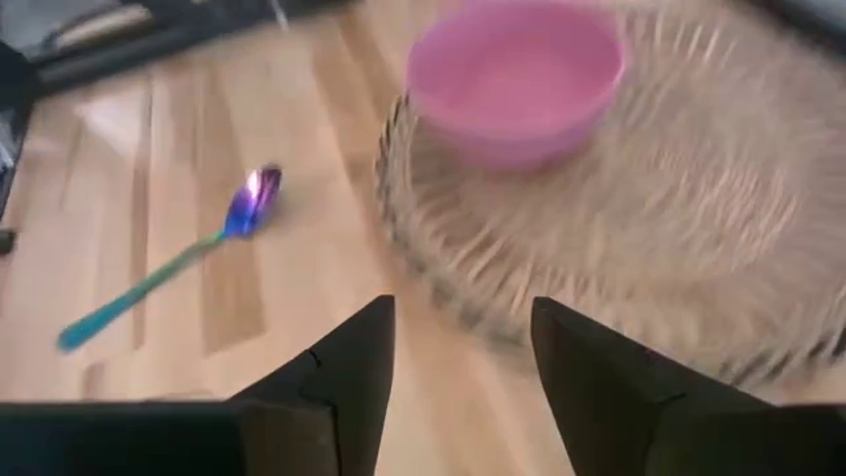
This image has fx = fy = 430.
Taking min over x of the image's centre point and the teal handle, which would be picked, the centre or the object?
the object
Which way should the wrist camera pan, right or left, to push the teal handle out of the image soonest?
right
